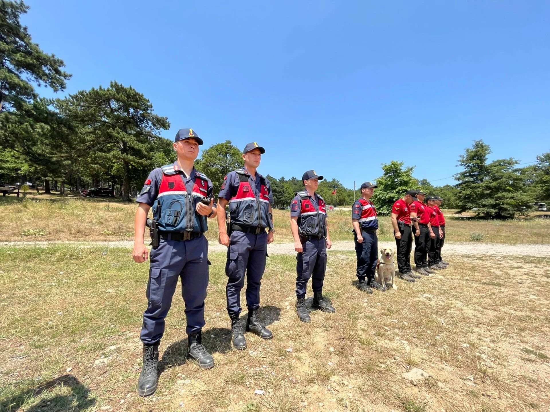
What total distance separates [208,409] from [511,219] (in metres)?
41.8

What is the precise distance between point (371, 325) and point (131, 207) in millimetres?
19280

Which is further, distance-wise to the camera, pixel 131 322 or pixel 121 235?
pixel 121 235

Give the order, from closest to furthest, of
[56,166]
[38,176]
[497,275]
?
[497,275]
[56,166]
[38,176]

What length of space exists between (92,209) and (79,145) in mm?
14816

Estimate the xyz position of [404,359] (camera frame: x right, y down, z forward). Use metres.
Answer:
(1.53, 1.81, 2.69)

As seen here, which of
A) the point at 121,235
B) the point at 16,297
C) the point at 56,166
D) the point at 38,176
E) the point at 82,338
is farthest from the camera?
the point at 38,176

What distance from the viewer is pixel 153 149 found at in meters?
26.6

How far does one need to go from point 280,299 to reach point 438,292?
348 centimetres

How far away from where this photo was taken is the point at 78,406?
1.94 meters

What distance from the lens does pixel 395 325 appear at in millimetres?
3500

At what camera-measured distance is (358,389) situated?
2.23 m

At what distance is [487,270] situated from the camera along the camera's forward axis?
681 cm

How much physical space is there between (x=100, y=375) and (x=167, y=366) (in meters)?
0.63

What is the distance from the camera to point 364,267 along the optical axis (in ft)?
16.4

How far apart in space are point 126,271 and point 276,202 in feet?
230

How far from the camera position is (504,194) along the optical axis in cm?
3019

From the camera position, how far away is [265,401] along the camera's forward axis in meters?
2.05

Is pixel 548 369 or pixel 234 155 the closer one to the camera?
pixel 548 369

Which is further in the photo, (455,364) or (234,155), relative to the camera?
(234,155)

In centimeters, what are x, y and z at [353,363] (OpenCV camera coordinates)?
(90, 180, 260)

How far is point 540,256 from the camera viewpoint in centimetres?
899

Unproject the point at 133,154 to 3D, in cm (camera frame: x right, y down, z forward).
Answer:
(-1556, -573, 2509)
